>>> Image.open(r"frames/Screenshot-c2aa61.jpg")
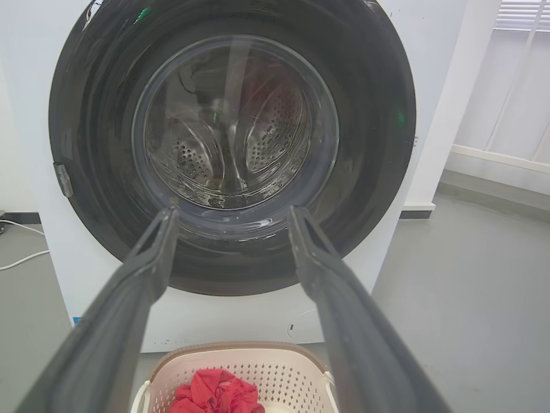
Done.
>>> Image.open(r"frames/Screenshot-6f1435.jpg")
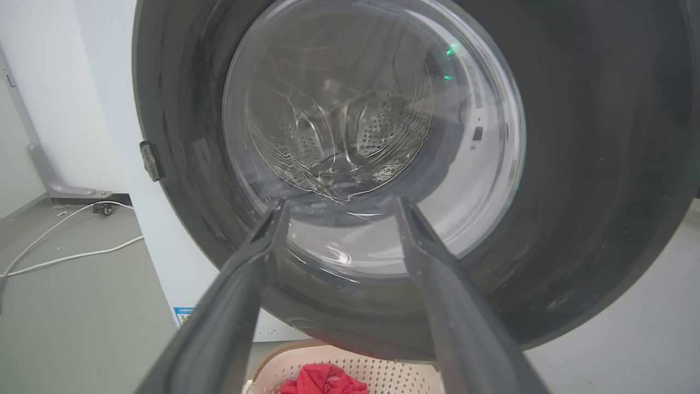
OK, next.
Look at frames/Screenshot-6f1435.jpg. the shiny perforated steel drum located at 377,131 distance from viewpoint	40.9 cm.
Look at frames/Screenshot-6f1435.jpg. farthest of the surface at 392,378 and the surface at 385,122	The surface at 392,378.
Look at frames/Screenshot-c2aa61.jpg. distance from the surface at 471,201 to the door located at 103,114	180.0 cm.
